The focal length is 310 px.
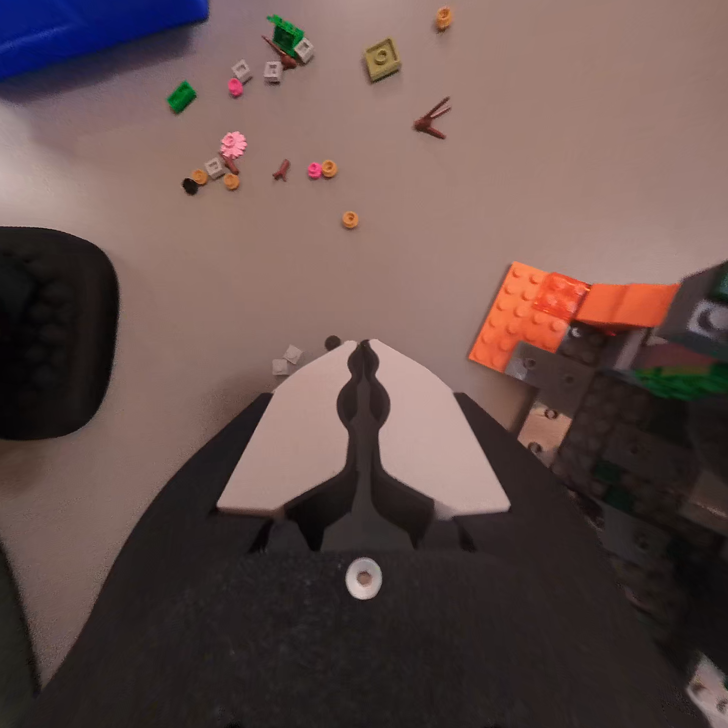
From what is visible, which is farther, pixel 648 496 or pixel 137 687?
pixel 648 496

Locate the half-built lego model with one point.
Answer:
(614,378)

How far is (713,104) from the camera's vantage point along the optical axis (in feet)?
0.423

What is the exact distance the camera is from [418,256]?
0.151 meters

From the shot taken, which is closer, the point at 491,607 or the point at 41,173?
the point at 491,607

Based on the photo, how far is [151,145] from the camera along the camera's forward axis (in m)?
0.186

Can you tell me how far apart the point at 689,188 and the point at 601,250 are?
4.1 centimetres

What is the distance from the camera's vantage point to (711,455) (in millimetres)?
117

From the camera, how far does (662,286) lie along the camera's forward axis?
108mm

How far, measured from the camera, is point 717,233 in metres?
0.126

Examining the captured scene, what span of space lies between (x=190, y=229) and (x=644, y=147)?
229mm

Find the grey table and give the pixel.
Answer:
[512, 177]

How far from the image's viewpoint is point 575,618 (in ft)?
0.148

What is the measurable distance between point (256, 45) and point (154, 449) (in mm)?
238

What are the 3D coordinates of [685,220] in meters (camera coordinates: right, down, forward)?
(0.136, -0.060, 0.129)

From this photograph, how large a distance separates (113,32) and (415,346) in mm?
253

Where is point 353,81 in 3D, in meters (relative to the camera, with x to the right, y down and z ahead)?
(-0.005, -0.150, 0.162)

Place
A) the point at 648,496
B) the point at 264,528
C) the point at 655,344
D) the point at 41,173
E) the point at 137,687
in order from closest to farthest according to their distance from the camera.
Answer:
the point at 137,687 < the point at 264,528 < the point at 655,344 < the point at 648,496 < the point at 41,173

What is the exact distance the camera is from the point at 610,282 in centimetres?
13.3
